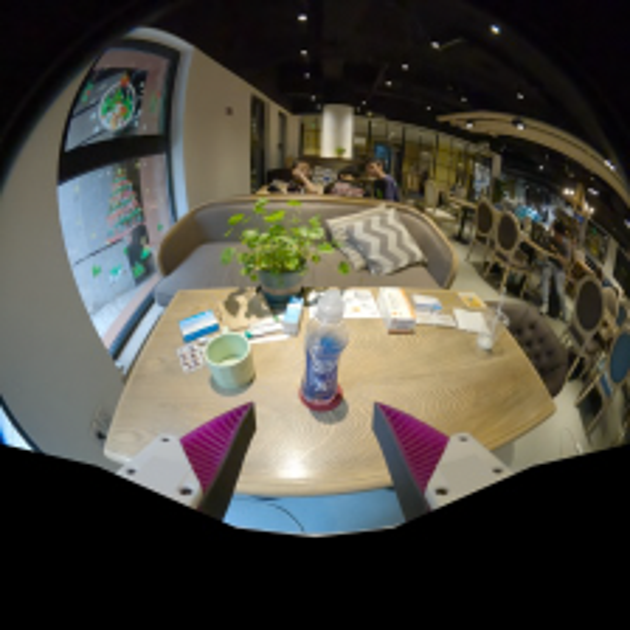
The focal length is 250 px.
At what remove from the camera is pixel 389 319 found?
0.65m

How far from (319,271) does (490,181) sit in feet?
21.58

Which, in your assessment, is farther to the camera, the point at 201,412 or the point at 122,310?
the point at 122,310

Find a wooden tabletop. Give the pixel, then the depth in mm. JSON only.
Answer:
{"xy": [423, 381], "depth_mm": 526}

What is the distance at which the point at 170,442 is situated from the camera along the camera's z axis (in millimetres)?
86

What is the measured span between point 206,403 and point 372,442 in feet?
1.12

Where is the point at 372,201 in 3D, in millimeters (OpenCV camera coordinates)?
(405, -813, 1614)

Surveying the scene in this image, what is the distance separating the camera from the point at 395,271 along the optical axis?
142.6cm

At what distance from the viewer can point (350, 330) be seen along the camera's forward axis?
66.4cm

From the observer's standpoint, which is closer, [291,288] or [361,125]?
[291,288]

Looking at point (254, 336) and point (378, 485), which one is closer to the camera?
point (378, 485)

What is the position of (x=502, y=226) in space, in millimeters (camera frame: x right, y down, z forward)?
(2190, -1030, 2123)

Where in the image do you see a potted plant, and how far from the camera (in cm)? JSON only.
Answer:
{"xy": [279, 251], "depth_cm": 62.9}

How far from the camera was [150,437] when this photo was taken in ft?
1.19

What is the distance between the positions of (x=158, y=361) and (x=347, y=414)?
0.48 meters

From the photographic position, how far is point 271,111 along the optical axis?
3.49 metres

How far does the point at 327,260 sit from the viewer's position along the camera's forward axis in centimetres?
144.9

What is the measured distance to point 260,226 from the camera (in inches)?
62.54

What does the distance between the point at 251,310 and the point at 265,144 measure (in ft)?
14.55

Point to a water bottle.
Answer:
(324,350)

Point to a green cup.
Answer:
(232, 361)
